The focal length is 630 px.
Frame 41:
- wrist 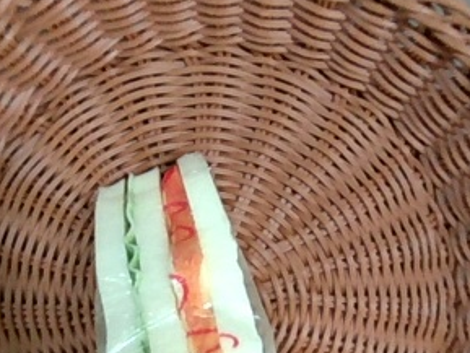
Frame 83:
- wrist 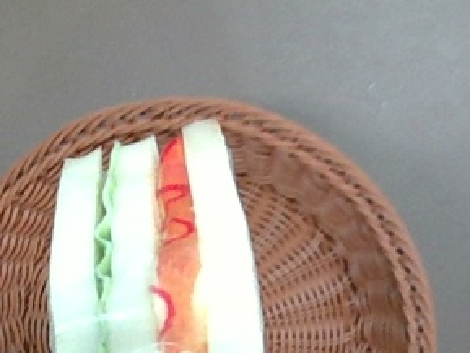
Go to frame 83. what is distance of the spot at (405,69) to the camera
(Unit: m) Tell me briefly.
0.413 m.
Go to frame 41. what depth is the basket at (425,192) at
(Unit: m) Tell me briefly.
Its depth is about 0.278 m.
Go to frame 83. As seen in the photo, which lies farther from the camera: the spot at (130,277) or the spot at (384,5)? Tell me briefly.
The spot at (384,5) is the farther one.
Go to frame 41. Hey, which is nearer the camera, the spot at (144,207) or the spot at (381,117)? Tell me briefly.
The spot at (144,207) sits closer.
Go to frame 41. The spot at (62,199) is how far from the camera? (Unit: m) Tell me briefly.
I'd estimate 0.270 m.
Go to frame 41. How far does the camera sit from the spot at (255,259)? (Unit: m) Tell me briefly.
I'd estimate 0.269 m.
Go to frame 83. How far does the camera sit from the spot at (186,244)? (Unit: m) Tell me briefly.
Roughly 0.153 m.
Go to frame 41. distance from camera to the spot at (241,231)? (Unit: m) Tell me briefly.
Around 0.269 m.
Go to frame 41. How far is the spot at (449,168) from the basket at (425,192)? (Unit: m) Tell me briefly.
Somewhere around 0.016 m.
